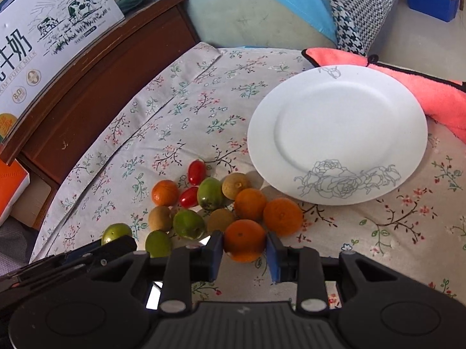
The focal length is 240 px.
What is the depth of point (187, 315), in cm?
5.5
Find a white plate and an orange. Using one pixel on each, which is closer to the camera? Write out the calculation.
White plate: at (340, 118), depth ~ 24.9 cm
Orange: at (245, 243), depth ~ 13.0 cm
Comparison: 13.0 < 24.9
Closer: orange
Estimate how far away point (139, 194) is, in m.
0.302
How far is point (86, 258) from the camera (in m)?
0.114
